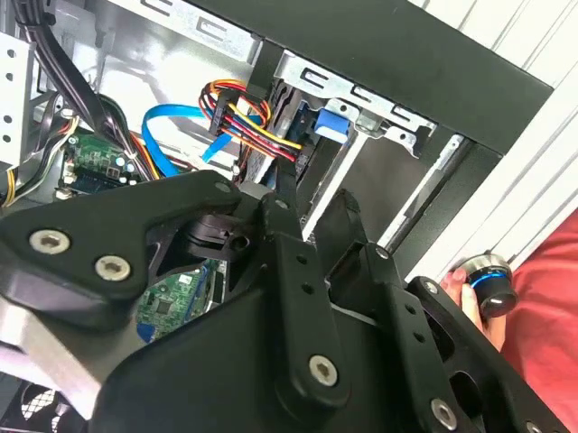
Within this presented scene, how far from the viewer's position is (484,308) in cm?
42.6

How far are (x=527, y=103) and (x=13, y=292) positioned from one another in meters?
0.202

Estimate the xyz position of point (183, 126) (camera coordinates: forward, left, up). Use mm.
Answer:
(335, 97, 83)

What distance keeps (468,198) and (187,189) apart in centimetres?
15.4

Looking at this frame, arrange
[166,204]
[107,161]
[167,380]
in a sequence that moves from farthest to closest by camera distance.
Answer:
[107,161]
[166,204]
[167,380]

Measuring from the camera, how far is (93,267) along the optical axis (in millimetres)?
64

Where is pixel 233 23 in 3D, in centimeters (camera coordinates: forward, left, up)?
(14.2, 2.2, 7.7)

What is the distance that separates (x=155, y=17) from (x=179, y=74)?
181 mm

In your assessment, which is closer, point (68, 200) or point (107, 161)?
point (68, 200)

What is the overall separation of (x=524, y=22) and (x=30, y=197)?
48.8 cm

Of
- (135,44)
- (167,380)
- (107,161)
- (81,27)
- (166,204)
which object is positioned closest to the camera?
(167,380)

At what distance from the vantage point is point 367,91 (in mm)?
162

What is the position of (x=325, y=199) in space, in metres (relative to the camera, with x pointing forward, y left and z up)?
(0.207, -0.022, 0.009)

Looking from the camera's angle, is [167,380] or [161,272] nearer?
[167,380]

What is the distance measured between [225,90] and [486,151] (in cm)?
13.4

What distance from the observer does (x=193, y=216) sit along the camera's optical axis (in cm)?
9.4

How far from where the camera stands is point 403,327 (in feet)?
0.272

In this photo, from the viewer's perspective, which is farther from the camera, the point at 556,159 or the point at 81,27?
the point at 556,159

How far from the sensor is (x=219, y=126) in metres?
0.187

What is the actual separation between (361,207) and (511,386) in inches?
8.35

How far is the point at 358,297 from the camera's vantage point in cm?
10.8

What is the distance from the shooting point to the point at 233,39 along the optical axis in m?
0.146

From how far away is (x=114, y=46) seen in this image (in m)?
0.294
